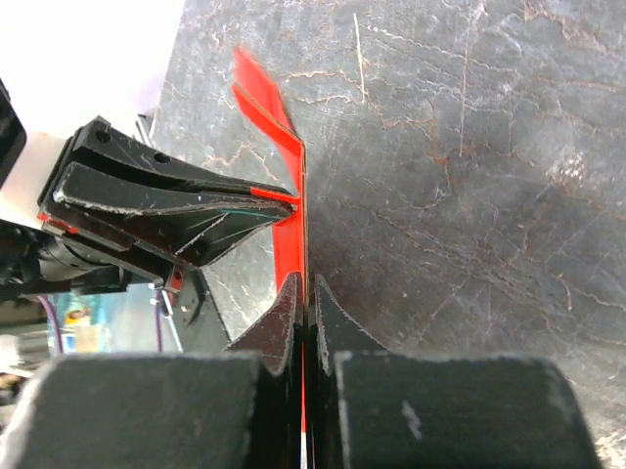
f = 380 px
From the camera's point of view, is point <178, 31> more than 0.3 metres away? Yep
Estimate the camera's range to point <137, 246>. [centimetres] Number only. 23.6
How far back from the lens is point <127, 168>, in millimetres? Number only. 218
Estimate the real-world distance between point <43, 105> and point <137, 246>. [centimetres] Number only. 53.0
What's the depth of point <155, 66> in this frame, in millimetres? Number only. 640
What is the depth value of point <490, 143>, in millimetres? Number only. 204
